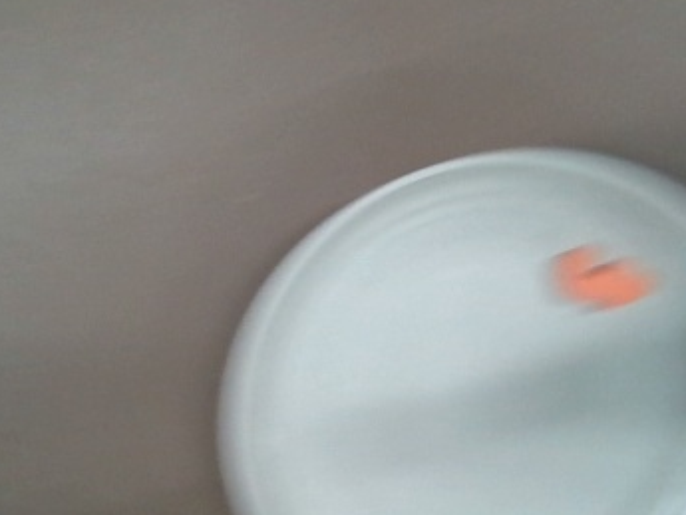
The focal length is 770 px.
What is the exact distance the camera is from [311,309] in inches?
10.90

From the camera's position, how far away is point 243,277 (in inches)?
11.41

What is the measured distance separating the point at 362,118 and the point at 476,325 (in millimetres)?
85

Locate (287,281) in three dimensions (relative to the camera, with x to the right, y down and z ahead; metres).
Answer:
(-0.019, 0.009, 0.266)

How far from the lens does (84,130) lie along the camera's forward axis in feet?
0.93

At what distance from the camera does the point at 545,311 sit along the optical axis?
28.0cm

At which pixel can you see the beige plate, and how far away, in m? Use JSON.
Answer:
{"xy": [498, 448], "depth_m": 0.289}

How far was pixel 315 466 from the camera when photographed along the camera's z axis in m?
0.29

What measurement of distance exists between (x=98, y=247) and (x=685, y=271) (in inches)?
8.38

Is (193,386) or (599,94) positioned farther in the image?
(193,386)

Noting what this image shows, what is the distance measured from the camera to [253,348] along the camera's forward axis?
10.64 inches

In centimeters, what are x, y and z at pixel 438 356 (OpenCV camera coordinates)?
(3.5, 3.7, 28.5)

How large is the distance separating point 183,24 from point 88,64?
37 millimetres

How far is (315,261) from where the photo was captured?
0.880 ft

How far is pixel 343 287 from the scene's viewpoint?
0.909ft

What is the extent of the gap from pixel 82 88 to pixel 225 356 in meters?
0.11
